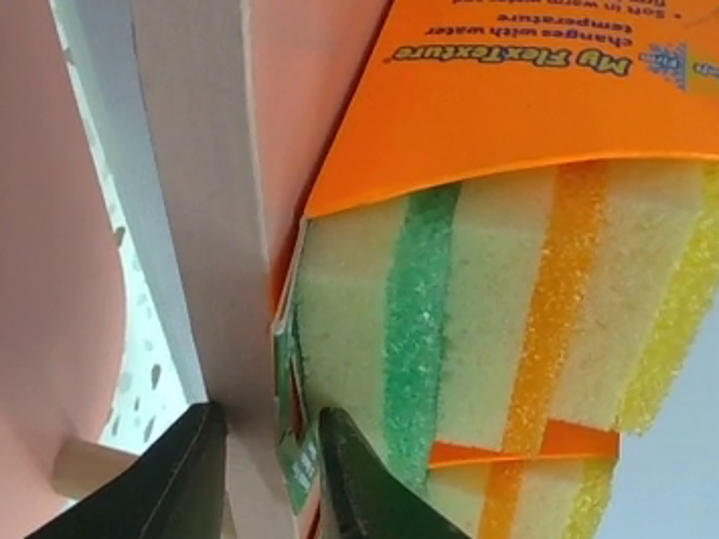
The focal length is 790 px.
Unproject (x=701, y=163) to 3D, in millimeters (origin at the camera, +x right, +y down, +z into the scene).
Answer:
(51, -16, 122)

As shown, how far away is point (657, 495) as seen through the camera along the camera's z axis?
1.845 feet

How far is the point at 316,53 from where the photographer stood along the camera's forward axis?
0.116 meters

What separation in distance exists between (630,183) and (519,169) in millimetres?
16

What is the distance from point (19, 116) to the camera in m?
0.316

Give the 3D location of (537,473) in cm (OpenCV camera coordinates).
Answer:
(4.2, 4.8, 18.9)

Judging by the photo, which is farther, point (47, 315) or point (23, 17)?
point (47, 315)

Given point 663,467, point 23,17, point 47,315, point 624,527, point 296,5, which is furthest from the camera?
point 624,527

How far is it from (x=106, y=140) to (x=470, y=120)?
331 mm

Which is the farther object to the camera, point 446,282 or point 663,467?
point 663,467

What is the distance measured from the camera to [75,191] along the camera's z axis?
1.231 ft

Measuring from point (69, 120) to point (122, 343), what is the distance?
139 mm

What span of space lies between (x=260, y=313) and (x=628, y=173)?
6.0 cm

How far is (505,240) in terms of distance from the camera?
12.0cm

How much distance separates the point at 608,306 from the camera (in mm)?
131

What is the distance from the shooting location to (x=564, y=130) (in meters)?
0.124

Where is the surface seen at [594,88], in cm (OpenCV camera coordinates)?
(3.8, -2.9, 13.0)

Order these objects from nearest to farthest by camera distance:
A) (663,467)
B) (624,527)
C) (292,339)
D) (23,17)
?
1. (292,339)
2. (23,17)
3. (663,467)
4. (624,527)

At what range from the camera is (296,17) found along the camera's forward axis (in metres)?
0.107

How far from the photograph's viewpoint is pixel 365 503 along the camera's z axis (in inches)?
3.70

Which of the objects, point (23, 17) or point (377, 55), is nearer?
point (377, 55)

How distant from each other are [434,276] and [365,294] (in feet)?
0.036

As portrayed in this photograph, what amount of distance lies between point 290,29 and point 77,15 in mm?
308
